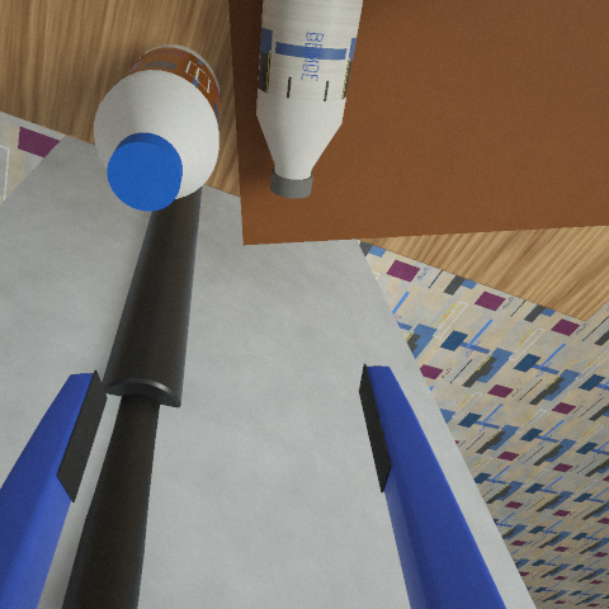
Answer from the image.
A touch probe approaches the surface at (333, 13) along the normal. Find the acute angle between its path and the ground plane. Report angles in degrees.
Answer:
75
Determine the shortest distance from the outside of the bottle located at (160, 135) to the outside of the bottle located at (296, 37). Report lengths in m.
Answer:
0.024
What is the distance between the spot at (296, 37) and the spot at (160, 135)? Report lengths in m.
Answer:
0.109
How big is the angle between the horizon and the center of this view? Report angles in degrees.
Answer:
52
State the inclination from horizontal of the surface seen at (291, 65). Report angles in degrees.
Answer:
26
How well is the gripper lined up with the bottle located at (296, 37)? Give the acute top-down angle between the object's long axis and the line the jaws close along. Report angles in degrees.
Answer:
85
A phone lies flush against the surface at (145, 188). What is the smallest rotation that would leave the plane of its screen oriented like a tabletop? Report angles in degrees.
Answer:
0
